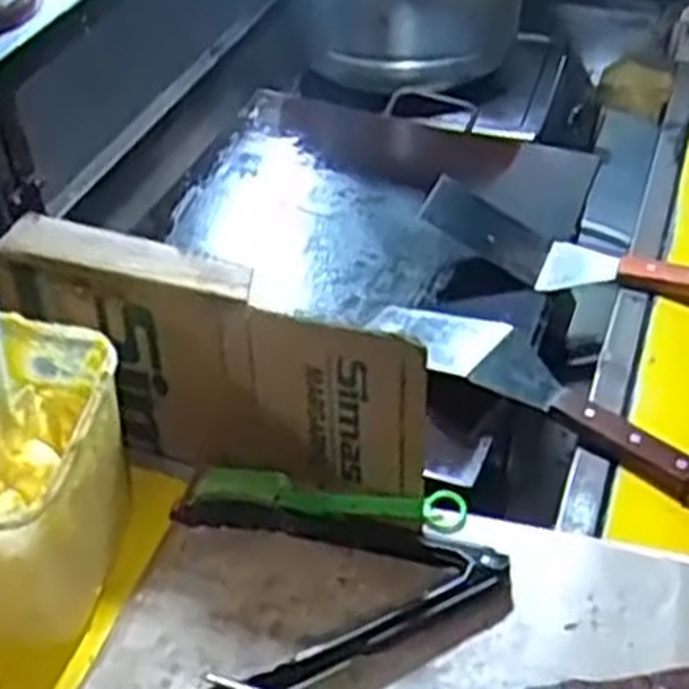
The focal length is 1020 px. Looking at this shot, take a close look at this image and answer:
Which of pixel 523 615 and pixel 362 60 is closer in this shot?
pixel 523 615

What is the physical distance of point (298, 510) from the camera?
721 millimetres

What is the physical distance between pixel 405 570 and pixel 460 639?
0.06 meters

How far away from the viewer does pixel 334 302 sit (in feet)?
3.17

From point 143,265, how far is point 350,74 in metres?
0.66

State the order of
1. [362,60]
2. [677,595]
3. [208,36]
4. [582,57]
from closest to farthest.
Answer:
1. [677,595]
2. [362,60]
3. [208,36]
4. [582,57]

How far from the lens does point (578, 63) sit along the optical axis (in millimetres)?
1553

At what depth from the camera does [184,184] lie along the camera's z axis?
109.5cm

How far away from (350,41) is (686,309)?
57.7 cm

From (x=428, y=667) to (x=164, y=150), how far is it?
107.9 cm

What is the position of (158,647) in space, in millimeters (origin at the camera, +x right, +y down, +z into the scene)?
(-118, 192, 665)

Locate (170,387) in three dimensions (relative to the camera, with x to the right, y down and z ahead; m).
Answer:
(-0.125, 0.031, 0.744)

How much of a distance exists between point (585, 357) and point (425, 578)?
1.597 ft

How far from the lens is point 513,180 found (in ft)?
3.63

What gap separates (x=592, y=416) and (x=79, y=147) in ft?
3.32

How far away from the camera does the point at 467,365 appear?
835 mm

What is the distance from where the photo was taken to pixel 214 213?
3.436ft

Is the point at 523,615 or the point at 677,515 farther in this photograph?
the point at 677,515

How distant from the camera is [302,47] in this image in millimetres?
1371

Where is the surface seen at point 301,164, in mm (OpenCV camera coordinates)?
(-48, -201, 1135)

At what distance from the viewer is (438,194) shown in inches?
39.51

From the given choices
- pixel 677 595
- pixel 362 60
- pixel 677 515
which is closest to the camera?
pixel 677 595

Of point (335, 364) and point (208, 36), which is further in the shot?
point (208, 36)
